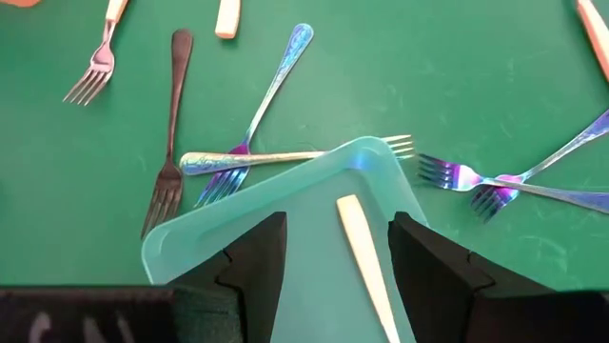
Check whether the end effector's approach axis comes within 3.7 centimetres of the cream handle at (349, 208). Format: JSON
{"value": false}

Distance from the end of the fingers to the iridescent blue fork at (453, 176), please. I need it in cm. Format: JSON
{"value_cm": 21}

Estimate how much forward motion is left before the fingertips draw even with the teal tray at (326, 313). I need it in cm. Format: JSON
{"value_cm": 10}

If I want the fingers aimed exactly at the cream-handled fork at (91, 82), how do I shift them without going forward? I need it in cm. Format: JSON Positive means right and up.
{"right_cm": -22, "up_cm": 3}

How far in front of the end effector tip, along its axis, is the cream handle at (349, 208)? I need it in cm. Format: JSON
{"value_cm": 15}

